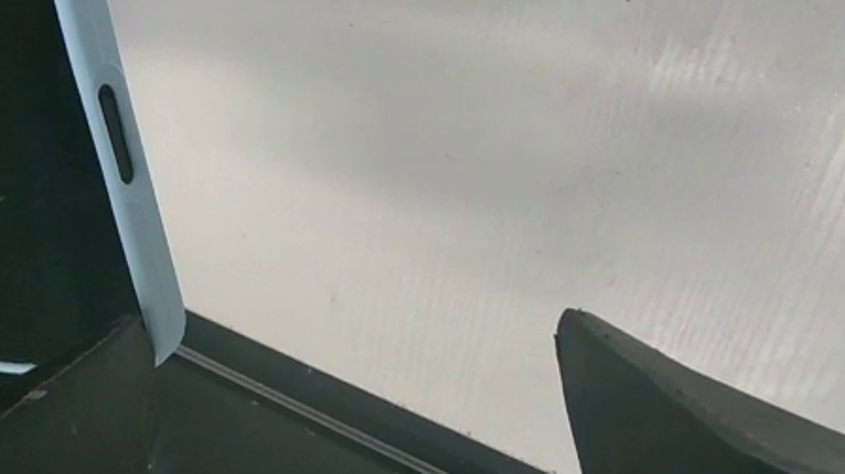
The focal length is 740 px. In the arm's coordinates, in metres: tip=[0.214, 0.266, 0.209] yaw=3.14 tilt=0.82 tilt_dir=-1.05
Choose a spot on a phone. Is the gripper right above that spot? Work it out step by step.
Phone: at (6, 185)
Going straight down, the gripper lands at: (576, 204)
Error right in the picture ≈ -0.063 m
Error up in the picture ≈ 0.030 m
Picture right, in the arm's axes = (cos(yaw), sin(yaw)) = (cos(3.14), sin(3.14)) = (-1.000, 0.002)
Picture up, in the arm's axes = (-sin(yaw), cos(yaw)) = (-0.002, -1.000)
Move = error right × picture right + error up × picture up = -0.063 × (-1.000, 0.002) + 0.030 × (-0.002, -1.000) = (0.063, -0.030) m
Target = tip + move = (0.214, 0.266) + (0.063, -0.030) = (0.277, 0.236) m
Distance to move = √(0.063² + (-0.030)²) = 0.070 m
Lined up (within 0.02 m)? 0.070 ≥ 0.02, so no
